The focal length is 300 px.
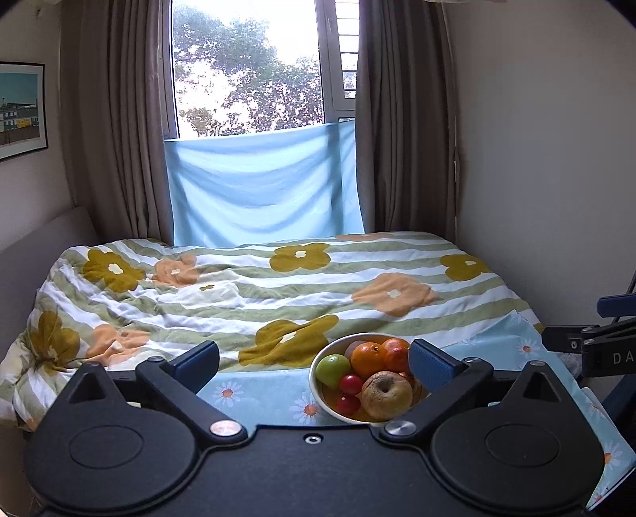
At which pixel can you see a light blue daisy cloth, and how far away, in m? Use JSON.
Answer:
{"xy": [262, 398], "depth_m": 0.442}

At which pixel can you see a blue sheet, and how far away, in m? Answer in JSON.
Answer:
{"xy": [262, 195], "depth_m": 1.607}

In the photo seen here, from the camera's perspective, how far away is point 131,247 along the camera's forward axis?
1340 mm

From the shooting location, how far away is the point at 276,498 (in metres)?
0.042

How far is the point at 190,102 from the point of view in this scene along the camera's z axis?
4.446ft

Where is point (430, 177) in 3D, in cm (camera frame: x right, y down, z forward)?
(63.9, -53.8, 146.2)

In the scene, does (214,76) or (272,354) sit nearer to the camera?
(272,354)

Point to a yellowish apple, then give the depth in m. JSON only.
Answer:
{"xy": [386, 395], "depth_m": 0.358}

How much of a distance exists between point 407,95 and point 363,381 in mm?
1425

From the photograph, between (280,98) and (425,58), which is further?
(280,98)

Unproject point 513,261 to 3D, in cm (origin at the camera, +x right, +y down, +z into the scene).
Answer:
(85.9, -6.5, 106.3)

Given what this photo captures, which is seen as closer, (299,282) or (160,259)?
(299,282)

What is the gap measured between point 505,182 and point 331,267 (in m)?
0.845

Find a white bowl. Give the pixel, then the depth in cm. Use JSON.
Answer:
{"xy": [318, 392], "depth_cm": 41.7}

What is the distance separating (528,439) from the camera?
0.156 feet

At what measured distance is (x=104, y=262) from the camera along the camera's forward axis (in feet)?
3.522

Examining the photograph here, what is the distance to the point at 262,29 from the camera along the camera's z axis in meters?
1.202

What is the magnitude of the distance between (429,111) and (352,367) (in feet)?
4.661

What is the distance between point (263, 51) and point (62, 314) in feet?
5.215

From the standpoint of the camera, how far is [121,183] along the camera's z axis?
131.2cm

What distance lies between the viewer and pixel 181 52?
1192 millimetres

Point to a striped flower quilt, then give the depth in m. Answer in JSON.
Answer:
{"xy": [278, 290], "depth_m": 1.073}
